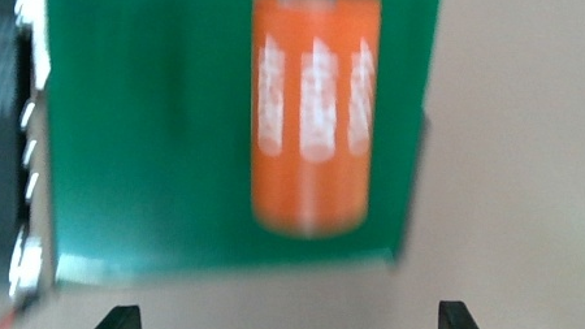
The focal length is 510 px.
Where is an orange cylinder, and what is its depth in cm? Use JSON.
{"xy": [313, 34], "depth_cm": 16.9}
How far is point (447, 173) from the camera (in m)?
0.323
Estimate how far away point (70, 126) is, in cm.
18.4
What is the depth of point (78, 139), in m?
0.186
